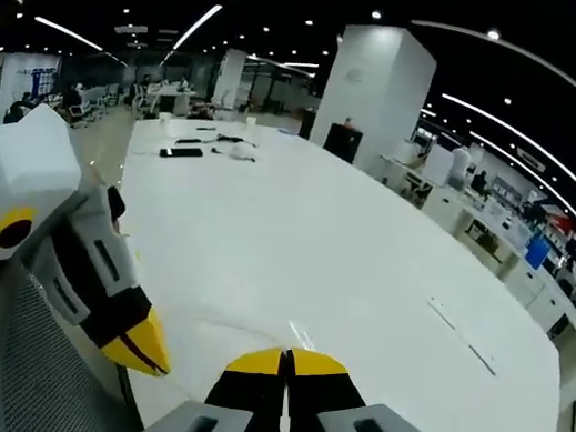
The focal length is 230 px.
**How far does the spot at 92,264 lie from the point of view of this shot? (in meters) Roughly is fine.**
0.10 metres

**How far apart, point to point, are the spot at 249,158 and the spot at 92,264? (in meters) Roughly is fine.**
0.85 metres

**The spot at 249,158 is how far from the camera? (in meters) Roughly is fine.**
0.91 metres

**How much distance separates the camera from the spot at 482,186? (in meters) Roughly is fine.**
3.87 metres

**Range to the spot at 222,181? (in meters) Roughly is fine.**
0.67 metres

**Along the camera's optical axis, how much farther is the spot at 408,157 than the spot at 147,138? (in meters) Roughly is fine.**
1.29 metres

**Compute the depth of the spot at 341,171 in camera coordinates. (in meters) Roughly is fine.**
1.16 metres

